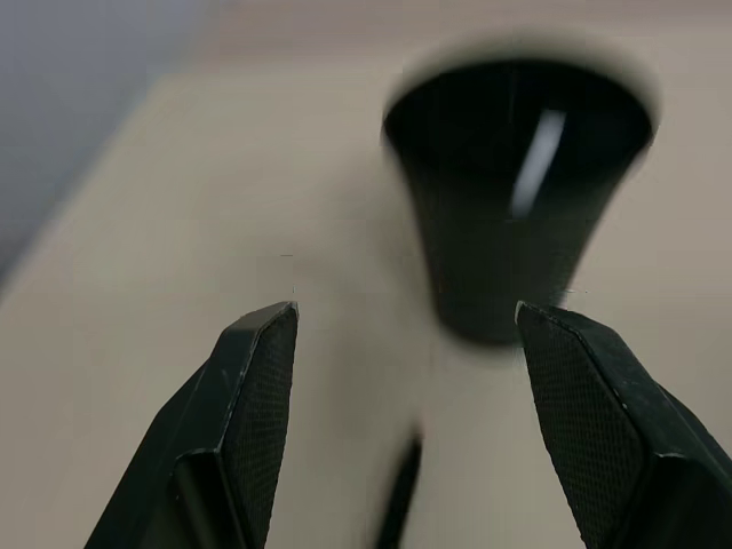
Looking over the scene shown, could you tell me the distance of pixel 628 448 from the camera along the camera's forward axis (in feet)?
0.20

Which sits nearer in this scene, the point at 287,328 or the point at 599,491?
the point at 599,491

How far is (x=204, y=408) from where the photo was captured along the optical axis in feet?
0.20

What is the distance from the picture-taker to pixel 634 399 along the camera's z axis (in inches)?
2.49

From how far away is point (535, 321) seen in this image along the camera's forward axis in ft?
0.31

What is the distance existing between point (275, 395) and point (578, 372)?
0.172 feet

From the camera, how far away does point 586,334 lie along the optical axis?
7.6 cm

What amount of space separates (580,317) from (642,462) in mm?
30

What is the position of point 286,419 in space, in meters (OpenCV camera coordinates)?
(-0.016, 0.028, 0.089)

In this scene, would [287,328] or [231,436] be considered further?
[287,328]

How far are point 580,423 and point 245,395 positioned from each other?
5.4 cm

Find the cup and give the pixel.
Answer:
[514,196]

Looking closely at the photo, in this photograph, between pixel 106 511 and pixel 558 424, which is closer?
pixel 106 511

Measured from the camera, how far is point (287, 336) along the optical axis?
0.314 feet

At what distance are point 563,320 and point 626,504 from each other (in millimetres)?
31

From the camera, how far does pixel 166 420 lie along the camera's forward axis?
0.06 meters

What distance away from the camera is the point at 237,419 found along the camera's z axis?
63mm

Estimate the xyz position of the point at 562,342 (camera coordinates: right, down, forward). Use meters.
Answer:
(0.035, 0.012, 0.080)
